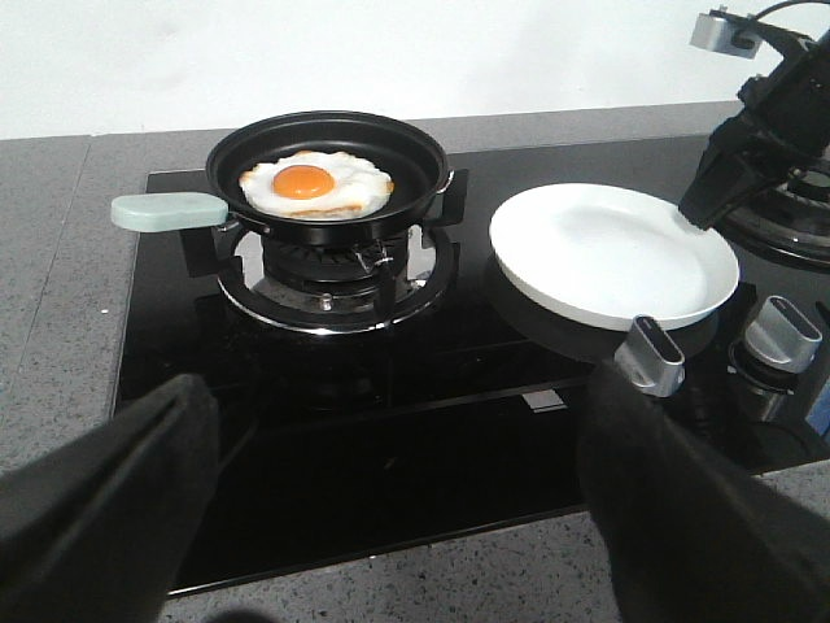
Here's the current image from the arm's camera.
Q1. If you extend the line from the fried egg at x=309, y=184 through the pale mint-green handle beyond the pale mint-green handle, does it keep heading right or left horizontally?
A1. left

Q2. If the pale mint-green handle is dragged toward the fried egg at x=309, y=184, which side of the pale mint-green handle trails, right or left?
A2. left

